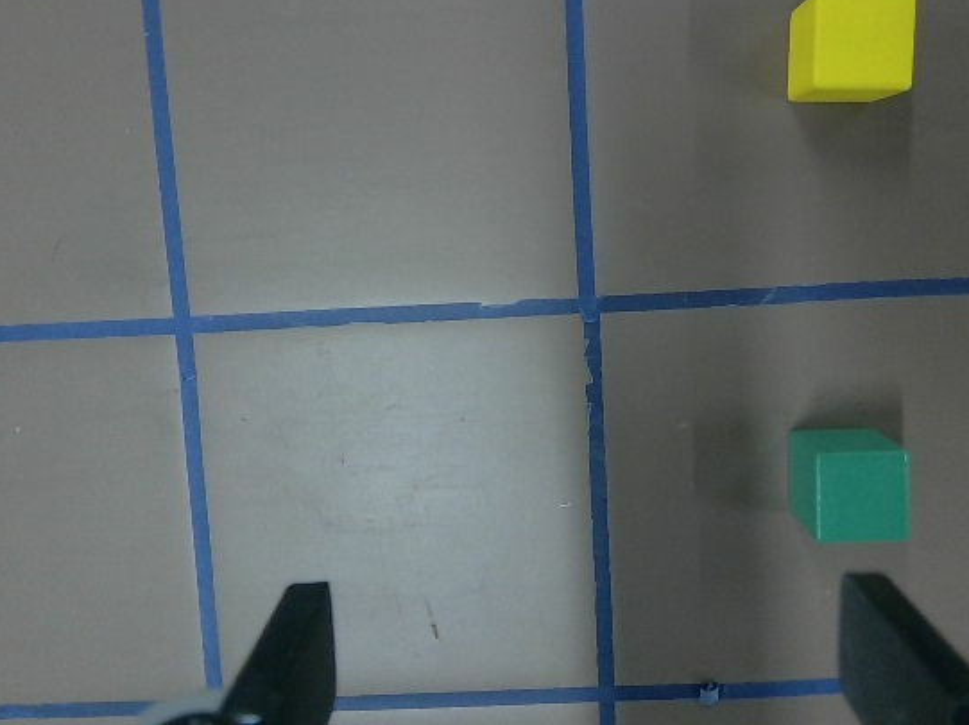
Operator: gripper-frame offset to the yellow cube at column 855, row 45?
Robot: Right 6.2 inches, then up 6.1 inches, then forward 10.9 inches
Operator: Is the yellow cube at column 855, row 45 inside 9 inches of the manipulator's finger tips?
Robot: No
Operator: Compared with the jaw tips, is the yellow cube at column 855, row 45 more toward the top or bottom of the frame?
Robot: Top
